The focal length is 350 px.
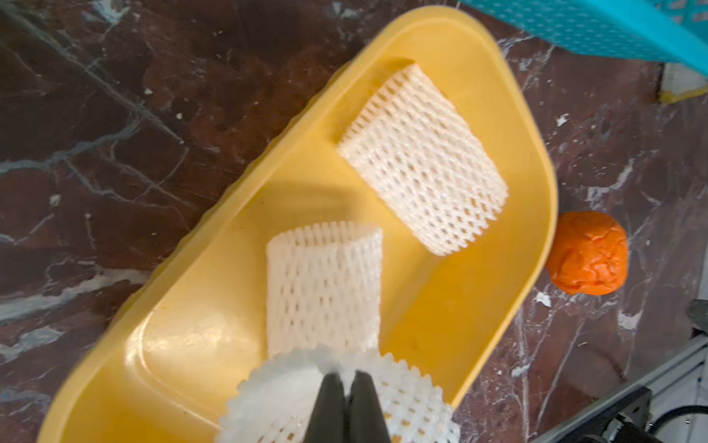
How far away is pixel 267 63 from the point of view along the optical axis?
0.174m

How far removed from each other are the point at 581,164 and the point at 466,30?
249 millimetres

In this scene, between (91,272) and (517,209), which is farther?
(517,209)

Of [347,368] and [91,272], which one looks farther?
[91,272]

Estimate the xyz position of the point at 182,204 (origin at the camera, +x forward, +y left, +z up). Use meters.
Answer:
(0.169, 0.085, 0.008)

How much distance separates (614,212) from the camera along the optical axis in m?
0.379

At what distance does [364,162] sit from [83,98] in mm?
131

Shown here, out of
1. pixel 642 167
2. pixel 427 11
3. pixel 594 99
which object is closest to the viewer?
pixel 427 11

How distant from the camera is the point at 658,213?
432 mm

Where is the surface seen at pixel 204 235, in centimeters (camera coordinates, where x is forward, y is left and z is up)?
(11.4, 5.0, -0.4)

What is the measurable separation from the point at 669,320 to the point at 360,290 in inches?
22.24

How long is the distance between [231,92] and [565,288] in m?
0.310

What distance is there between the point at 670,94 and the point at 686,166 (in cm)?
12.7

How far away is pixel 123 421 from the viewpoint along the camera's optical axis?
0.162 metres

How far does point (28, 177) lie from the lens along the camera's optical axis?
0.139m

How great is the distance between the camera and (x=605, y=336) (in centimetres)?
42.2

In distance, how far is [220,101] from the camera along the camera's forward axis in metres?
0.167

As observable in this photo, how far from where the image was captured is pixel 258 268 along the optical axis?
19.0 centimetres

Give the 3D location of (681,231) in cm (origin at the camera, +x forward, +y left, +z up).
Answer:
(47.7, -44.2, -1.1)

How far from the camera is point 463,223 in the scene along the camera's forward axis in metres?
0.211

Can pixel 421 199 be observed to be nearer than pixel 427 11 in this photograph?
No

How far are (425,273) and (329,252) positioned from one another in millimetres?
99

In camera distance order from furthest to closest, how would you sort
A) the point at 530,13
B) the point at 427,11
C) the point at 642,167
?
1. the point at 642,167
2. the point at 530,13
3. the point at 427,11
